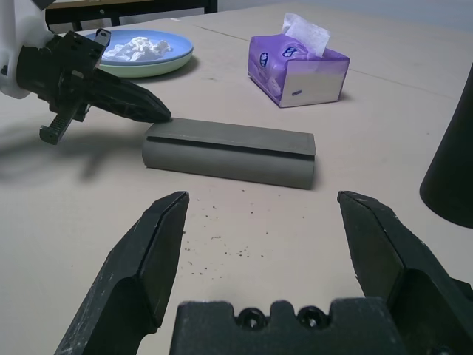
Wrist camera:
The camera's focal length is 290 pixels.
Q: Would you say the tissue box is wider than 20 centimetres? True or false?
A: false
Q: Identify the one closer to the camera: the tissue box or the blue plate located at (117, 38).
A: the tissue box
Q: Give me a length estimate for the tissue box.
A: about 14.5 centimetres
Q: What's the distance between the tissue box located at (294, 79) and the blue plate located at (117, 38)?
A: about 36.7 centimetres
